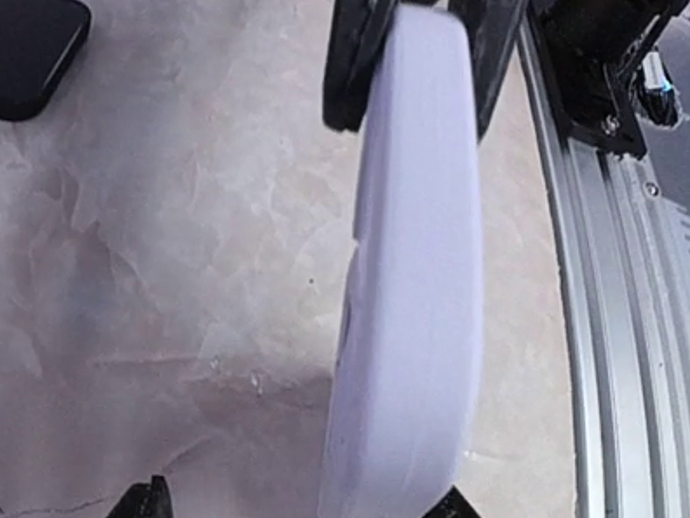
The point at column 232, row 122 sits 0.26 m from the camera.
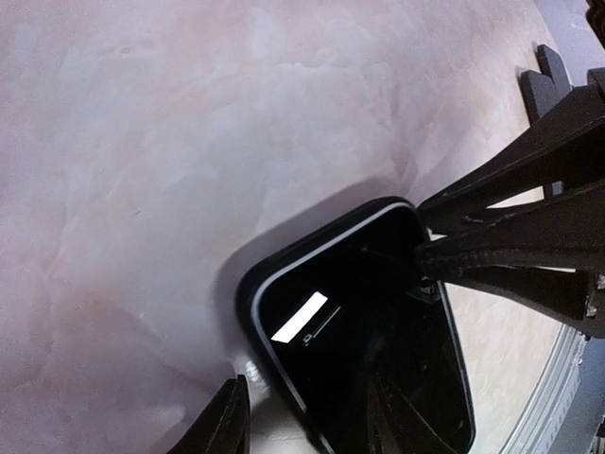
The point at column 107, row 28 sits 0.08 m from the camera.
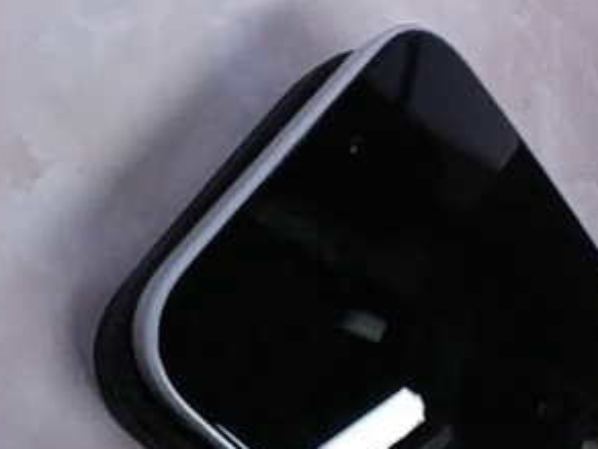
The point at column 185, row 150 sits 0.11 m from the camera.
